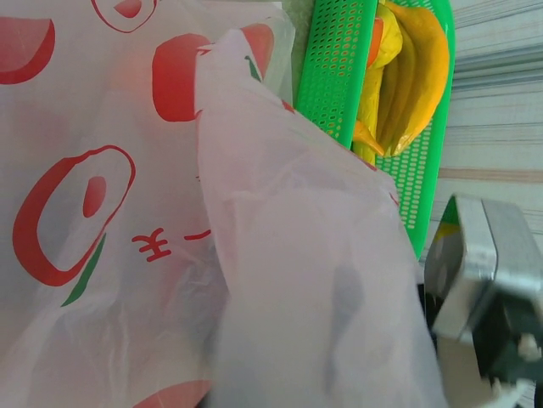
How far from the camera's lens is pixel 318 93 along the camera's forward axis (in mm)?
339

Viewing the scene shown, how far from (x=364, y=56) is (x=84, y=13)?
219 millimetres

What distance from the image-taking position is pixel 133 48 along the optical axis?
237 mm

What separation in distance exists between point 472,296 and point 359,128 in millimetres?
346

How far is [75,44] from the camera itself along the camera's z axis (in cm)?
21.2

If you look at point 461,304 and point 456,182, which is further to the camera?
point 456,182

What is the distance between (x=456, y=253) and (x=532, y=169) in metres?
0.79

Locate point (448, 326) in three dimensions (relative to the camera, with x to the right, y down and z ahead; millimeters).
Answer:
(61, 43, 112)

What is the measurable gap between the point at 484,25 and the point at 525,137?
10.15 inches

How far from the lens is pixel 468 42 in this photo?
0.73 meters

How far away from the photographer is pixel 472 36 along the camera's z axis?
0.71m

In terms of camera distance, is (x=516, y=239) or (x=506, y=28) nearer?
(x=516, y=239)

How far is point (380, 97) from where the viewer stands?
485 mm

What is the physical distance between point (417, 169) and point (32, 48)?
0.46 m

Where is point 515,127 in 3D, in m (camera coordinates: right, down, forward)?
(0.557, -0.168, 0.737)

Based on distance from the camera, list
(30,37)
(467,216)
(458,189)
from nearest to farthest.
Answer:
(467,216)
(30,37)
(458,189)

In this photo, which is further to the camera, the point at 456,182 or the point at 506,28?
the point at 456,182

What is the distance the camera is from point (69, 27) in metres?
0.21

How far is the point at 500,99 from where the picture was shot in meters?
0.77

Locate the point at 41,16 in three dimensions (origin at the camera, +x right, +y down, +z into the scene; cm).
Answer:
(-13.6, -11.1, 19.7)

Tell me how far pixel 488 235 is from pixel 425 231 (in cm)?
39.4

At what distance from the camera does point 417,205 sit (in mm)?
474

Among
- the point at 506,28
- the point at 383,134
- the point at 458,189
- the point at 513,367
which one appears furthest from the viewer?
the point at 458,189
